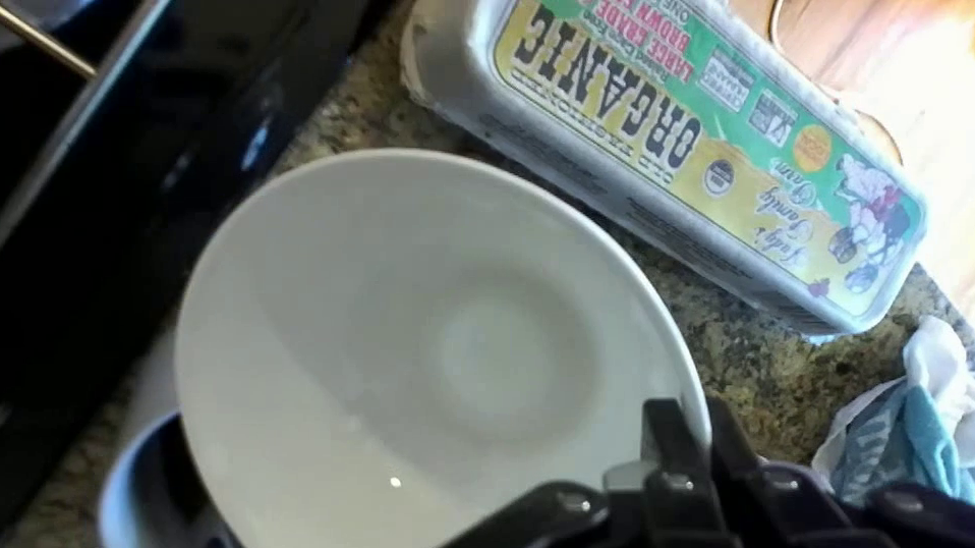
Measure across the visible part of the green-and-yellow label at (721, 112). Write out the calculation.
Actual size ~ 6.6 cm
Edges: (669, 190), (755, 64)
Size in the image = sqrt((755 - 669)**2 + (190 - 64)**2) = 153 px
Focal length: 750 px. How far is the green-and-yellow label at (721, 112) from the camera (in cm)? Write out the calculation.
Depth = focal length * actual size / size in the image = 750 * 6.6 / 153 = 32.4 cm
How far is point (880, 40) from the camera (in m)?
1.486
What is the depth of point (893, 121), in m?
1.563
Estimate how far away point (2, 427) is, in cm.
29.4
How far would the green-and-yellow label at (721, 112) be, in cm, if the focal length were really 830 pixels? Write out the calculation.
Depth = focal length * actual size / size in the image = 830 * 6.6 / 153 = 35.8 cm
